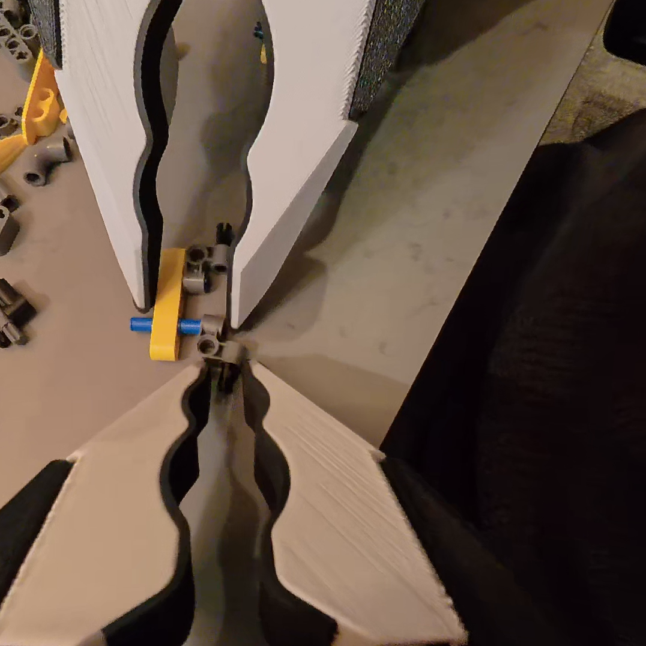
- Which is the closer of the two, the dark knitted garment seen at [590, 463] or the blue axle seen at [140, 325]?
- The blue axle
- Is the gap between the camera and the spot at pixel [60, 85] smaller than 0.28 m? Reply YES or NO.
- YES
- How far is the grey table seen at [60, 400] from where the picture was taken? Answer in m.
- Around 0.14 m
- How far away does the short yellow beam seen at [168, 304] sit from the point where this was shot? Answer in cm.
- Around 15 cm
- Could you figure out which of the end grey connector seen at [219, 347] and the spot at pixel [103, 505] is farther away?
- The end grey connector seen at [219, 347]
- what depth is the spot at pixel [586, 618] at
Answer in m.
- Around 0.16 m
